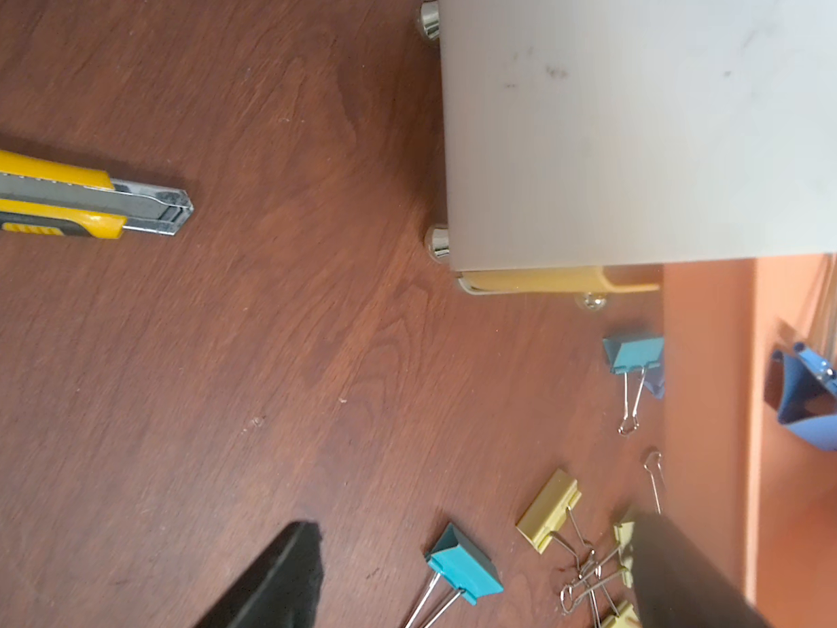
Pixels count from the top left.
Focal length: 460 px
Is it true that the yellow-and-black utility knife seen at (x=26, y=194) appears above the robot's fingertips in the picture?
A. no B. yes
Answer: B. yes
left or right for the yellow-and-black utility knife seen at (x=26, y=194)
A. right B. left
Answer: B. left
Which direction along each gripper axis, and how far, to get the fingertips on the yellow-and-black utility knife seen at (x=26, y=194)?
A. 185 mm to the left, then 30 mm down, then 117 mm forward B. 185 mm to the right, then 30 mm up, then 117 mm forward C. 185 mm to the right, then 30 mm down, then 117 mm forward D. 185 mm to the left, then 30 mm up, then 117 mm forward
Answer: D. 185 mm to the left, then 30 mm up, then 117 mm forward
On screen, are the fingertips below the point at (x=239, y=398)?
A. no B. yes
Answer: B. yes
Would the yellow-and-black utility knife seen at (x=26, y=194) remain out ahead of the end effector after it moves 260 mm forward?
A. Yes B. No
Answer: B. No
